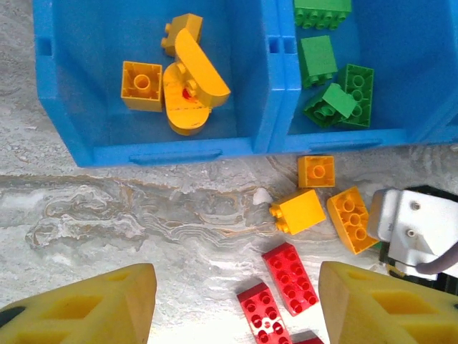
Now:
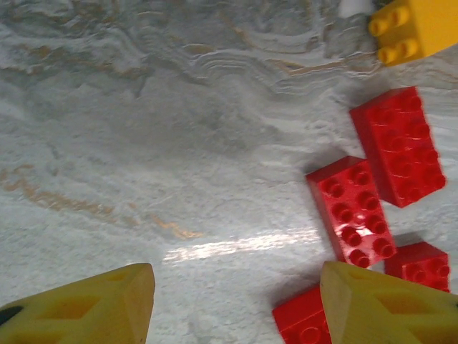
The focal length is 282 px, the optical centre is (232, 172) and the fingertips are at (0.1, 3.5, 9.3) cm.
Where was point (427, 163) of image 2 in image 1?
[304, 290]
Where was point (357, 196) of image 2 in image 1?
[264, 310]
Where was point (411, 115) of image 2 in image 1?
[293, 261]
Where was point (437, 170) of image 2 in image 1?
[310, 293]
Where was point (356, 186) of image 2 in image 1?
[263, 304]
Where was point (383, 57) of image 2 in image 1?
[277, 227]
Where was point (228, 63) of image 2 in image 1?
[190, 231]
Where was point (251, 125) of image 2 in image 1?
[203, 266]
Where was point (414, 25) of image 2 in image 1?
[284, 219]
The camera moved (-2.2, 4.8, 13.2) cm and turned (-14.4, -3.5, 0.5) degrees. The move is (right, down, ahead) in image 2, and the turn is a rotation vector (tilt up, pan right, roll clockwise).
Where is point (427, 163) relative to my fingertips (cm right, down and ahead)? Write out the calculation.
In image 1: (304, 290)
Lens distortion: small
Without the rotation = (304, 290) rotated by (14.4, 3.5, -0.5) degrees = (318, 214)
Shift in x = 318 - 427 = -109 px
Pixels from centre = 318 - 232 = 86 px
Depth = (focal length * move right - pixels from centre * move ahead) / shift = (282 * (-2.2) - 86 * 13.2) / (-109) = (-620.4 - 1135.2) / (-109) = -1755.6 / (-109) = 16.1 cm
Right of the camera ~ 11.3 cm
Down from the camera ~ -0.5 cm
Offset = (right, down, depth) - fingertips = (11.3, -0.5, 16.1) - (0.1, 3.5, 9.3) = (11.2, -4.0, 6.8) cm
Is that point where the fingertips would close? no
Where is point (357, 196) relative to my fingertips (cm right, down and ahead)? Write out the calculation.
In image 1: (264, 310)
Lens distortion: small
Without the rotation = (264, 310) rotated by (14.4, 3.5, -0.5) degrees = (279, 231)
Shift in x = 279 - 357 = -78 px
Pixels from centre = 279 - 232 = 47 px
Depth = (focal length * move right - pixels from centre * move ahead) / shift = (282 * (-2.2) - 47 * 13.2) / (-78) = (-620.4 - 620.4) / (-78) = -1240.8 / (-78) = 15.9 cm
Right of the camera = (x - centre x) * depth / focal length = (357 - 232) * 15.9 / 282 = 7.0 cm
Down from the camera = (y - centre y) * depth / focal length = (196 - 172) * 15.9 / 282 = 1.4 cm
Offset = (right, down, depth) - fingertips = (7.0, 1.4, 15.9) - (0.1, 3.5, 9.3) = (6.9, -2.1, 6.6) cm
Is that point where the fingertips would close? no
